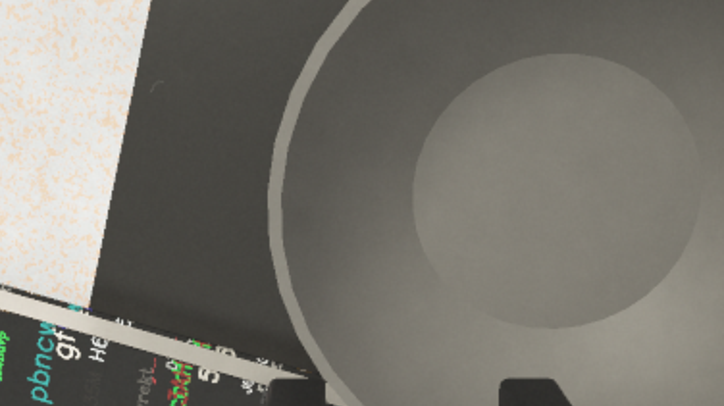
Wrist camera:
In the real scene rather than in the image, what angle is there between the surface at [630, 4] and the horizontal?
approximately 43 degrees
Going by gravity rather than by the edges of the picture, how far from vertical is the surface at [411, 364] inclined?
approximately 39 degrees
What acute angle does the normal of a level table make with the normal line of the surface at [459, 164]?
approximately 0 degrees
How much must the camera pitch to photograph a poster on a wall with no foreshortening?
approximately 77 degrees
